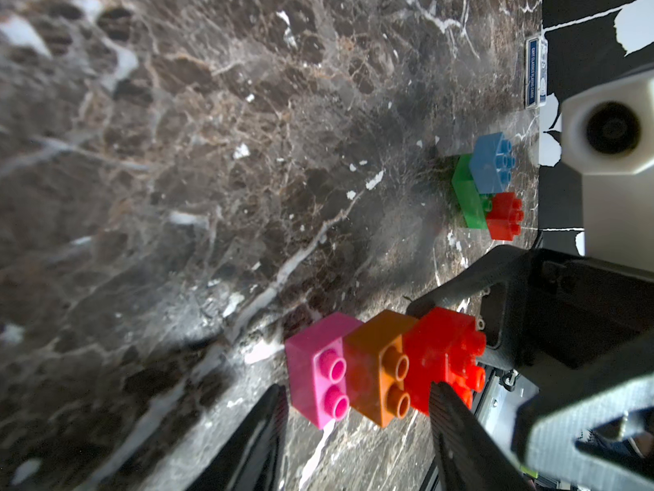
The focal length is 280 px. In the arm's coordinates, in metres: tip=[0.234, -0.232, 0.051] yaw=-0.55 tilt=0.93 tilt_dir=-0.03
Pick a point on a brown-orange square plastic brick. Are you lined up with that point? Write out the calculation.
Brown-orange square plastic brick: pixel (375, 367)
Spot straight below the gripper: (316, 373)
Offset right in the image ≈ 0.011 m
Offset up in the image ≈ 0.005 m
Image right, in the arm's axes = (cos(yaw), sin(yaw)) = (cos(-0.55), sin(-0.55)) = (0.853, -0.523)
Image up, in the arm's axes = (-sin(yaw), cos(yaw)) = (0.523, 0.853)
Move = offset right × image right + offset up × image up = 0.011 × (0.853, -0.523) + 0.005 × (0.523, 0.853) = (0.012, -0.001) m
Target = tip + move = (0.234, -0.232) + (0.012, -0.001) = (0.246, -0.233) m
Length of the move = √(0.012² + (-0.001)²) = 0.012 m
Lined up (within 0.02 m)? 0.012 < 0.02, so yes
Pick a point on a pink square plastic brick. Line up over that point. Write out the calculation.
Pink square plastic brick: pixel (314, 374)
Spot straight below the gripper: (316, 373)
Offset right in the image ≈ -0.001 m
Offset up in the image ≈ 0.001 m
Image right, in the arm's axes = (cos(yaw), sin(yaw)) = (cos(-0.55), sin(-0.55)) = (0.853, -0.523)
Image up, in the arm's axes = (-sin(yaw), cos(yaw)) = (0.523, 0.853)
Move = offset right × image right + offset up × image up = -0.001 × (0.853, -0.523) + 0.001 × (0.523, 0.853) = (0.000, 0.001) m
Target = tip + move = (0.234, -0.232) + (0.000, 0.001) = (0.234, -0.231) m
Length of the move = √(0.000² + 0.001²) = 0.001 m
Already lined up (within 0.02 m)? 0.001 < 0.02, so yes
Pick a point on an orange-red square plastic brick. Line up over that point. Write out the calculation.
Orange-red square plastic brick: pixel (440, 353)
Spot straight below the gripper: (316, 373)
Offset right in the image ≈ 0.025 m
Offset up in the image ≈ 0.012 m
Image right, in the arm's axes = (cos(yaw), sin(yaw)) = (cos(-0.55), sin(-0.55)) = (0.853, -0.523)
Image up, in the arm's axes = (-sin(yaw), cos(yaw)) = (0.523, 0.853)
Move = offset right × image right + offset up × image up = 0.025 × (0.853, -0.523) + 0.012 × (0.523, 0.853) = (0.028, -0.003) m
Target = tip + move = (0.234, -0.232) + (0.028, -0.003) = (0.262, -0.235) m
Length of the move = √(0.028² + (-0.003)²) = 0.028 m
Already lined up (within 0.02 m)? 0.028 ≥ 0.02, so no
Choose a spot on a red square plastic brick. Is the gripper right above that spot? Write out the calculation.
Red square plastic brick: pixel (504, 215)
Spot straight below the gripper: (316, 373)
Offset right in the image ≈ 0.212 m
Offset up in the image ≈ 0.061 m
Image right, in the arm's axes = (cos(yaw), sin(yaw)) = (cos(-0.55), sin(-0.55)) = (0.853, -0.523)
Image up, in the arm's axes = (-sin(yaw), cos(yaw)) = (0.523, 0.853)
Move = offset right × image right + offset up × image up = 0.212 × (0.853, -0.523) + 0.061 × (0.523, 0.853) = (0.213, -0.059) m
Target = tip + move = (0.234, -0.232) + (0.213, -0.059) = (0.447, -0.291) m
Length of the move = √(0.213² + (-0.059)²) = 0.221 m
Lined up (within 0.02 m)? 0.221 ≥ 0.02, so no
